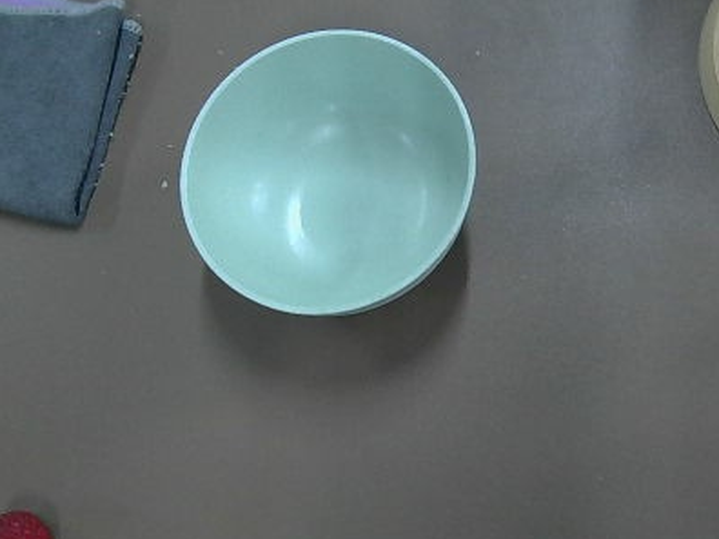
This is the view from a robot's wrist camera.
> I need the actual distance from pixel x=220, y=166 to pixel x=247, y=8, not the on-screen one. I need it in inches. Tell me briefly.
Roughly 4.7 inches.
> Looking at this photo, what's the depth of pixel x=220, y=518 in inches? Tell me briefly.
Looks like 15.9 inches.
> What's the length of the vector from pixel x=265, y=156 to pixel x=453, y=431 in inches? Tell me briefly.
Roughly 6.4 inches in a straight line.
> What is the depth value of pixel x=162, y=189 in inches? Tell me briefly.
Around 18.1 inches.
